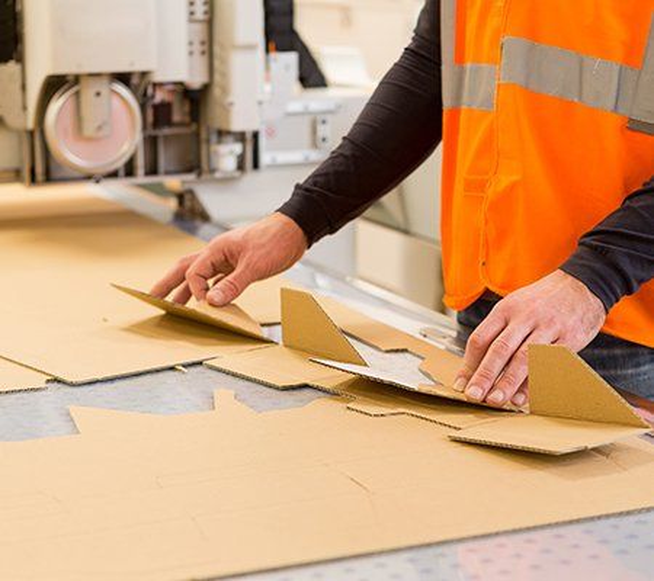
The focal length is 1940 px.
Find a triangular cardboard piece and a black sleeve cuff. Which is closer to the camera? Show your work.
Triangular cardboard piece: pixel (204, 314), depth: about 228.7 cm
Black sleeve cuff: pixel (598, 275), depth: about 199.5 cm
Compare the depths: 199.5 < 228.7
Answer: black sleeve cuff
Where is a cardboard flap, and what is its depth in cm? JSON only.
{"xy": [544, 435], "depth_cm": 187.2}
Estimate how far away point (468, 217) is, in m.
2.291
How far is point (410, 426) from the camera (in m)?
1.941
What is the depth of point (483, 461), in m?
1.848
